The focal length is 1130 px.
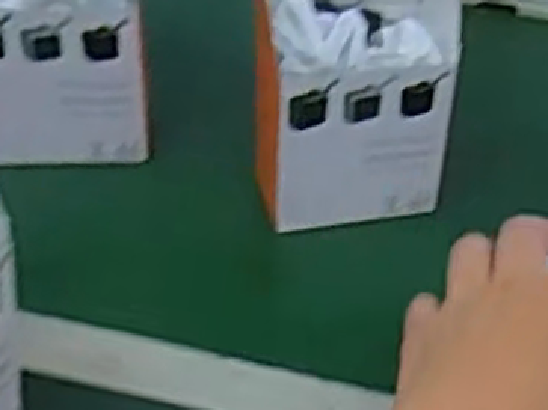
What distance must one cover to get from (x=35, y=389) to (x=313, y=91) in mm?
201

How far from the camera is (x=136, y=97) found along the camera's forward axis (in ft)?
2.208

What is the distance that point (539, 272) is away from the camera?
1.354ft

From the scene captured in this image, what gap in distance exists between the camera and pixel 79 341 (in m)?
0.560

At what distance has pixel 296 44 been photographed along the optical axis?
59.3cm

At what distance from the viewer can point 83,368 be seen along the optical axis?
1.850 feet

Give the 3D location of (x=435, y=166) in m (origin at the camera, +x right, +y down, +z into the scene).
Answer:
(0.094, -0.022, 0.655)

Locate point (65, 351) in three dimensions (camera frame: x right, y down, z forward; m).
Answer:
(-0.096, 0.069, 0.558)

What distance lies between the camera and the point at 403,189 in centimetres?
66.2

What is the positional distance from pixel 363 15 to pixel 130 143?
0.169m

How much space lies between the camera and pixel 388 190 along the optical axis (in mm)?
661

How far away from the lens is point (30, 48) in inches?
25.60

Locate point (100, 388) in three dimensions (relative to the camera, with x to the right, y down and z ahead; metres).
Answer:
(-0.082, 0.088, 0.569)

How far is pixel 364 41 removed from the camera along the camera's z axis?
1.998 ft
